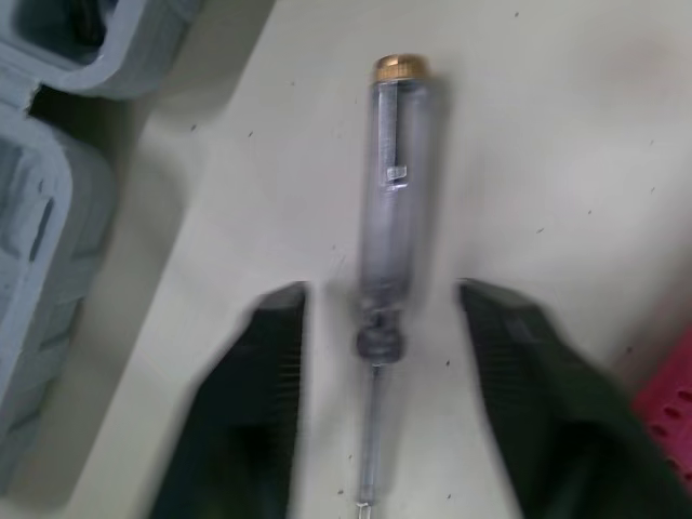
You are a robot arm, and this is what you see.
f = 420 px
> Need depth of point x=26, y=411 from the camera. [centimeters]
10.6
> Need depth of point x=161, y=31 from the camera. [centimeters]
8.9
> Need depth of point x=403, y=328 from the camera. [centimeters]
10.1
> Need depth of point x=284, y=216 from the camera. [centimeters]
10.3
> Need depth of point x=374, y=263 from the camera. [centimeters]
9.1
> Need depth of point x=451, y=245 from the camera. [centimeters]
9.7
